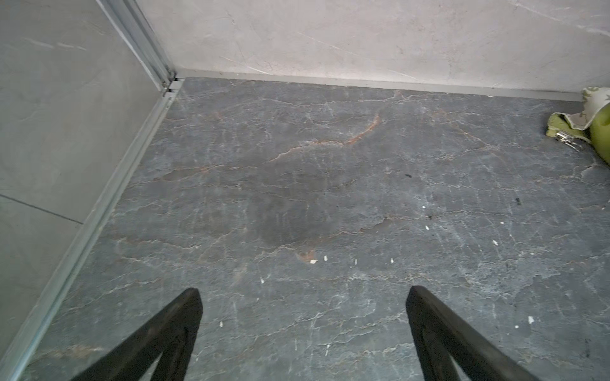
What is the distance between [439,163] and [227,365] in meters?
0.328

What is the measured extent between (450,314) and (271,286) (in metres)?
0.189

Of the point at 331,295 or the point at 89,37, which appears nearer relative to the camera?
the point at 331,295

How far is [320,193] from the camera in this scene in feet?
0.908

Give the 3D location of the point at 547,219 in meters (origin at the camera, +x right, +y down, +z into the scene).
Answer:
(0.284, 0.041, 0.250)

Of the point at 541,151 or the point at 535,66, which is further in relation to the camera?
the point at 535,66

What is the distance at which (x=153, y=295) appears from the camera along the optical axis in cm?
23.1

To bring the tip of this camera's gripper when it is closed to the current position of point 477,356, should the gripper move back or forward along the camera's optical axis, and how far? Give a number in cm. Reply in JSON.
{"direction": "back", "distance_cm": 3.5}

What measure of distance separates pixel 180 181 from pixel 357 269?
25.3 cm

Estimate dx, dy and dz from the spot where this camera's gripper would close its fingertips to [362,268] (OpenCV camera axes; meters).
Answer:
(0.064, 0.038, 0.141)

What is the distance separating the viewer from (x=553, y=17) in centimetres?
29.0

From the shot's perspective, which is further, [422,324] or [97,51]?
[97,51]

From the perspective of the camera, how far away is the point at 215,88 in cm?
37.6

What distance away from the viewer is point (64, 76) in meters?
0.281

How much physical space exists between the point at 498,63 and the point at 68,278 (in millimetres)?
676

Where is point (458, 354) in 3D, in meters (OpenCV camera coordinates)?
(0.048, 0.050, 0.066)

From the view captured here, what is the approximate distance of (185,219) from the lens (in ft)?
0.882

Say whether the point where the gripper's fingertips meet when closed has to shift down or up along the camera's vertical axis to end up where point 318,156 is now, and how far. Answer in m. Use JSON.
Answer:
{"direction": "up", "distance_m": 0.085}

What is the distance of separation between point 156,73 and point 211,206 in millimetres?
303

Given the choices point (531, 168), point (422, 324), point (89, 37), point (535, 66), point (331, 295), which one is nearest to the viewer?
point (422, 324)

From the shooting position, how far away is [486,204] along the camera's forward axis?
0.855 feet

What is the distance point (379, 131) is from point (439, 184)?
105mm

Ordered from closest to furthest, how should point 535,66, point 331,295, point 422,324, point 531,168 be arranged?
1. point 422,324
2. point 331,295
3. point 531,168
4. point 535,66

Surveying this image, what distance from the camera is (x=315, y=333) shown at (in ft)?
0.687

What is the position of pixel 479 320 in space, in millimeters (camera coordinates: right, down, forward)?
(171, 126, 209)

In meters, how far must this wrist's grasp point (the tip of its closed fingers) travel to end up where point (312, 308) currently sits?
0.144

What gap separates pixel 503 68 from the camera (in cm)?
35.2
